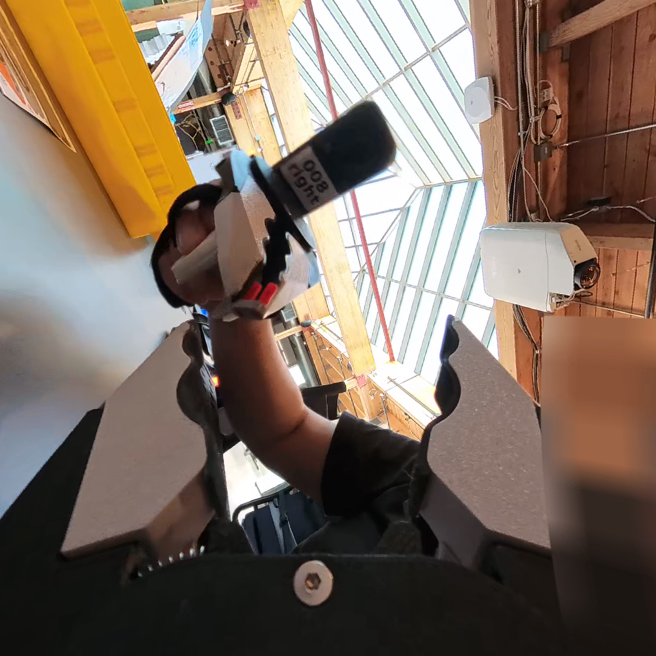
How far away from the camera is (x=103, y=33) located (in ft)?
1.225

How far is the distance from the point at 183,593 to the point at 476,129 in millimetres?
5936

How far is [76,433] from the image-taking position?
7.7cm

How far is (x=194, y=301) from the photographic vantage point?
9.59 inches

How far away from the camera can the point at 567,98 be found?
2505mm

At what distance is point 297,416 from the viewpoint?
0.403m

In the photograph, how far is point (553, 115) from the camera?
2510mm

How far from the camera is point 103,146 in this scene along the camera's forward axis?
400 mm

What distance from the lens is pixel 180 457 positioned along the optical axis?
71 mm

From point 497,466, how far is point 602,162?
10.569 ft

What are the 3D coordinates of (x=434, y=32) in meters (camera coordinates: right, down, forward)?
(1.436, -3.990, 4.908)

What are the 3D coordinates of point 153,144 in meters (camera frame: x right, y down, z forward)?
(-0.209, -0.216, 0.416)

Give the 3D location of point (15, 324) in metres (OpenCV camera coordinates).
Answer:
(-0.128, -0.001, 0.137)

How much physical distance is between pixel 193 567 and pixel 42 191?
10.87 inches

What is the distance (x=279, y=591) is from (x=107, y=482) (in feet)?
0.140

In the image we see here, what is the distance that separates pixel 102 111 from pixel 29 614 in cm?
49.3

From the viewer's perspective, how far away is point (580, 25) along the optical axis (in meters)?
2.059

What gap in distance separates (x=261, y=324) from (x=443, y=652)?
323 mm
